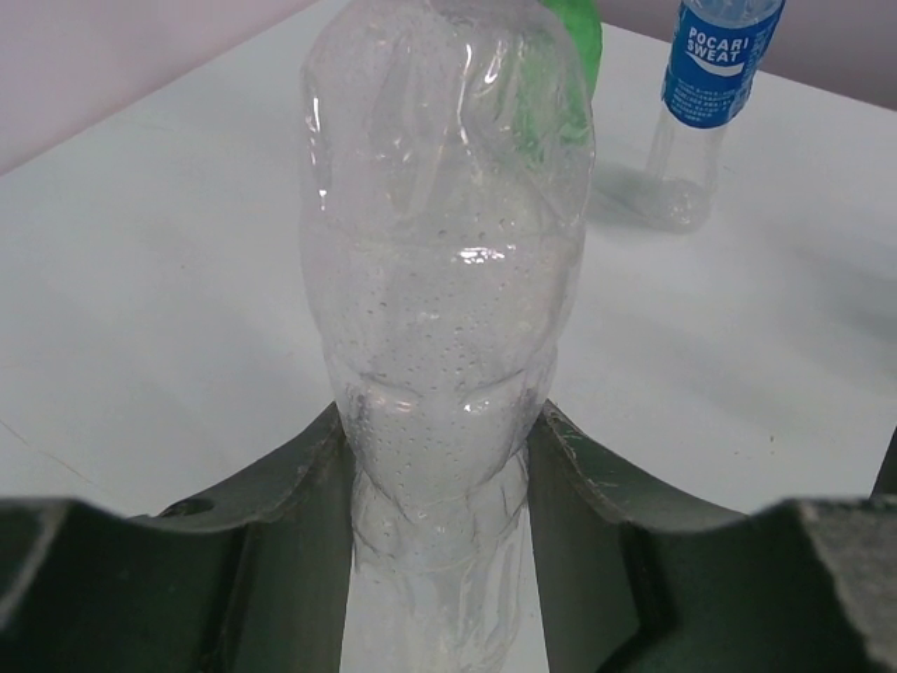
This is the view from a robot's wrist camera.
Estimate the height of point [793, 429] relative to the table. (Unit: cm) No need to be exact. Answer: Approximately 0 cm.
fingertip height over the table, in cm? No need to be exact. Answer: Approximately 17 cm.
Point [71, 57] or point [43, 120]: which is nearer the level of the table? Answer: Point [43, 120].
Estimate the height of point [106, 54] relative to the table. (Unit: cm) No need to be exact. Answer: Approximately 5 cm.
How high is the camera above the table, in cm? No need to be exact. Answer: Approximately 31 cm.
